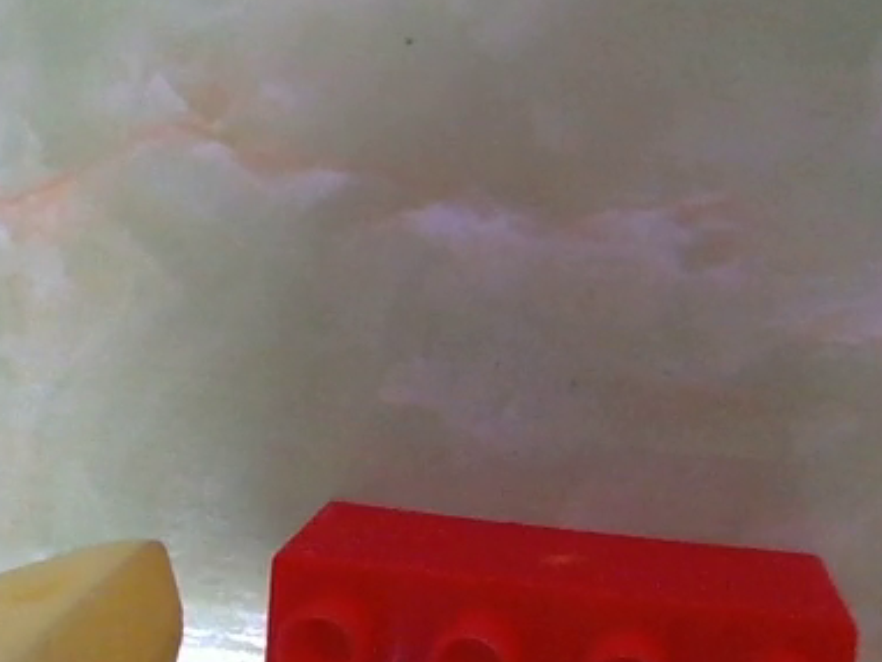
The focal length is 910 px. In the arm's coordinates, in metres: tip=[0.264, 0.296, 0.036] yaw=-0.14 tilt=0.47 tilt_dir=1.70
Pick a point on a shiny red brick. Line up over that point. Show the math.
Shiny red brick: pixel (558, 639)
Spot straight below the gripper: (556, 543)
Gap right in the image ≈ 0.000 m
Gap up in the image ≈ -0.009 m
Image right, in the arm's axes = (cos(yaw), sin(yaw)) = (cos(-0.14), sin(-0.14)) = (0.990, -0.140)
Image up, in the arm's axes = (-sin(yaw), cos(yaw)) = (0.140, 0.990)
Move = gap right × image right + gap up × image up = 0.000 × (0.990, -0.140) + (-0.009) × (0.140, 0.990) = (-0.001, -0.009) m
Target = tip + move = (0.264, 0.296) + (-0.001, -0.009) = (0.263, 0.287) m
Length of the move = √((-0.001)² + (-0.009)²) = 0.009 m
Lined up before moving (within 0.02 m)? 0.009 < 0.02, so yes
